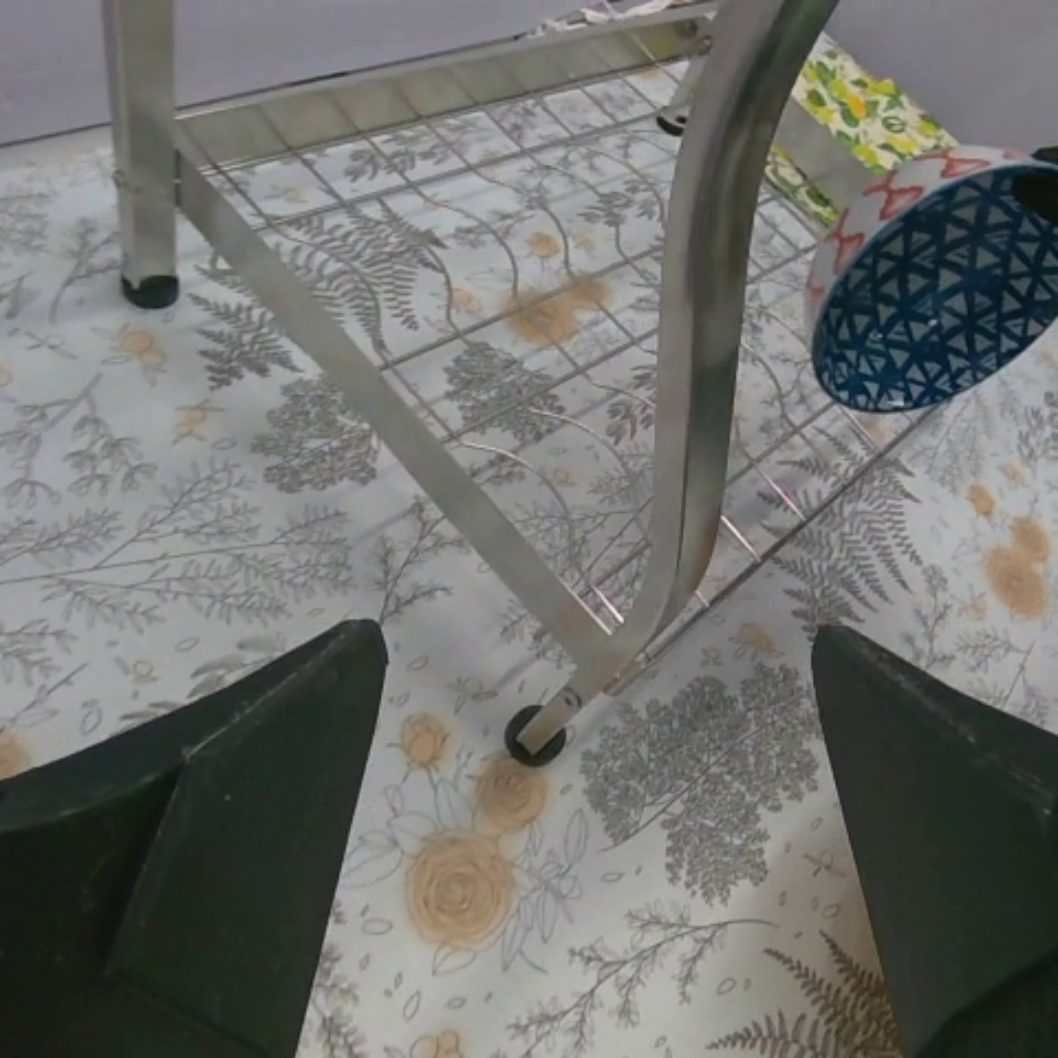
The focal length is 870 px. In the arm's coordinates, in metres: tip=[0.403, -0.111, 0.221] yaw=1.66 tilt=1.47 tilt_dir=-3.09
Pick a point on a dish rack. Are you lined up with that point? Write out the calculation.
Dish rack: pixel (706, 71)
Where the gripper would land, going straight down: (405, 874)
Offset right in the image ≈ 0.000 m
Offset up in the image ≈ 0.086 m
Image right, in the arm's axes = (cos(yaw), sin(yaw)) = (cos(1.66), sin(1.66)) = (-0.089, 0.996)
Image up, in the arm's axes = (-sin(yaw), cos(yaw)) = (-0.996, -0.089)
Move = offset right * image right + offset up * image up = 0.000 * (-0.089, 0.996) + 0.086 * (-0.996, -0.089) = (-0.086, -0.008) m
Goal = tip + move = (0.403, -0.111) + (-0.086, -0.008) = (0.317, -0.119) m
Length of the move = sqrt((-0.086)^2 + (-0.008)^2) = 0.086 m
Lined up (within 0.02 m)? 0.086 >= 0.02, so no
